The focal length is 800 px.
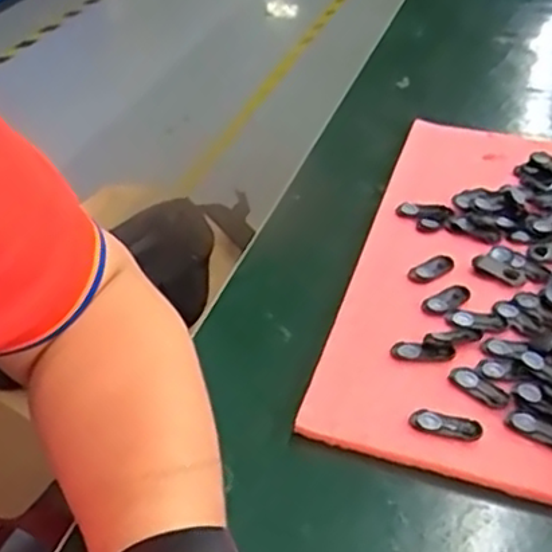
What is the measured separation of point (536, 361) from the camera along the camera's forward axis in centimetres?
40.2

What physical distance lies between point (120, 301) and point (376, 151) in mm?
336

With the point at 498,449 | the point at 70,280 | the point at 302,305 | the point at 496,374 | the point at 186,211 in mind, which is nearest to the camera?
the point at 70,280

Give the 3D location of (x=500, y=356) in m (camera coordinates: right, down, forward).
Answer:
(0.112, 0.041, 0.410)

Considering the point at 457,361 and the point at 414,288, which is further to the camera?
the point at 414,288

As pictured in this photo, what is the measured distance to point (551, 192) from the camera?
0.54 meters

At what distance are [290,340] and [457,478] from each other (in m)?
0.12

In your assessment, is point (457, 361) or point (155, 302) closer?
point (155, 302)

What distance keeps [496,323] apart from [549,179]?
165 millimetres

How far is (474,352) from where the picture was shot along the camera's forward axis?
41.2 cm

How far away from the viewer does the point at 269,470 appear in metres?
0.36

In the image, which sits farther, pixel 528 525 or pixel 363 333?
pixel 363 333

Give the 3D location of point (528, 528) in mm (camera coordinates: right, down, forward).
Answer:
(104, 105, 337)

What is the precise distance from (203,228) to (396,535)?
509 millimetres

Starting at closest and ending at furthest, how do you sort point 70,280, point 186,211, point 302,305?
point 70,280 → point 302,305 → point 186,211

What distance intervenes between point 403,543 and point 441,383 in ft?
0.30

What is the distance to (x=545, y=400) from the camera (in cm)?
37.9

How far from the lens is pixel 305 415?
37.1 cm

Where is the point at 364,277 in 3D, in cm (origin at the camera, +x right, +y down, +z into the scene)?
(5.0, 0.1, 46.0)

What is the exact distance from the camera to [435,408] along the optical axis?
378mm

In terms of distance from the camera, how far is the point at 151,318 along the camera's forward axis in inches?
13.45

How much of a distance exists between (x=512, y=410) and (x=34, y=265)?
226mm

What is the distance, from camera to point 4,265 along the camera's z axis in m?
0.29
